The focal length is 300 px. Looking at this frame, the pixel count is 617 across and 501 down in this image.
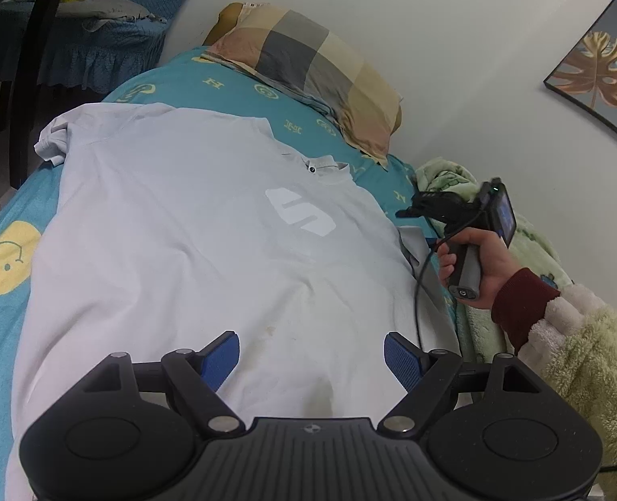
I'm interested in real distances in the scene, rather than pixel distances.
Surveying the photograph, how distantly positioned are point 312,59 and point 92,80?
683mm

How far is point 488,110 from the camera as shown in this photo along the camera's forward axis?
1.069 metres

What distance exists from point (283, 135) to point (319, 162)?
10.4cm

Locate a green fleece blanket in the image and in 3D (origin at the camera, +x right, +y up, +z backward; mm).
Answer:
(522,235), at (464, 40, -534)

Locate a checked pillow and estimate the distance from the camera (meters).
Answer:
[314,71], 0.825 meters

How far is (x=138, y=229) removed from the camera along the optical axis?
0.208 m

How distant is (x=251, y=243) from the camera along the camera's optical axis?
0.899 feet

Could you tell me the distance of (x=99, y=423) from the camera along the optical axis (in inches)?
1.91

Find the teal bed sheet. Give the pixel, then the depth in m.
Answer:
(237,87), 0.609 m

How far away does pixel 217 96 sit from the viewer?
0.508 meters

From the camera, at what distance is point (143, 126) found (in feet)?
0.907

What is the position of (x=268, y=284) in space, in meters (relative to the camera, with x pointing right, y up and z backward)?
(-0.034, -0.029, -0.254)

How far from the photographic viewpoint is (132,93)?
1.209 ft

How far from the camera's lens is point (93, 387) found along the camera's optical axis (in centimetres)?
6.6

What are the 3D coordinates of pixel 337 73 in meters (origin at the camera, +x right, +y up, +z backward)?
(0.092, 0.588, -0.869)

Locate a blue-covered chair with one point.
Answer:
[89,39]

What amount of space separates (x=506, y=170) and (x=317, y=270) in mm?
1033

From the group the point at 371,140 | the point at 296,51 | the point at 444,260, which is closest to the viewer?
the point at 444,260

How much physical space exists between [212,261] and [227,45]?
80.0cm

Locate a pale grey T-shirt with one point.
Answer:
[189,235]

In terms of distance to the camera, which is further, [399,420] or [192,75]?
[192,75]

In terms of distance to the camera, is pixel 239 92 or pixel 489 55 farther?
pixel 489 55
